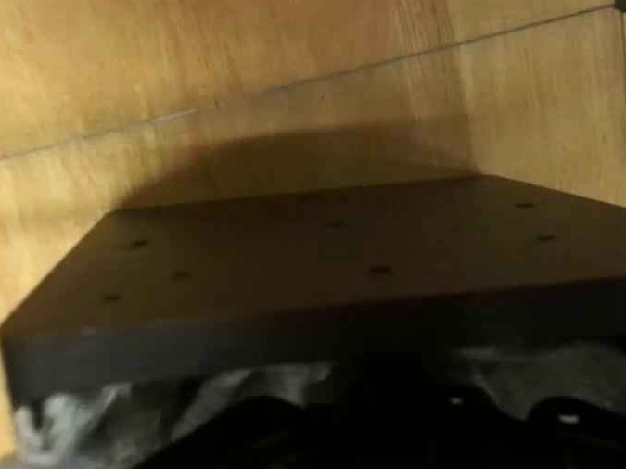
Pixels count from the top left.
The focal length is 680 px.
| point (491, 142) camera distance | 24.8 cm |
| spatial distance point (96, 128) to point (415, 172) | 11.2 cm |
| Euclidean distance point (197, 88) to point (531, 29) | 11.5 cm |
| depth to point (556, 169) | 25.3 cm |
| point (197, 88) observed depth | 23.0 cm |
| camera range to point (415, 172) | 24.7 cm |
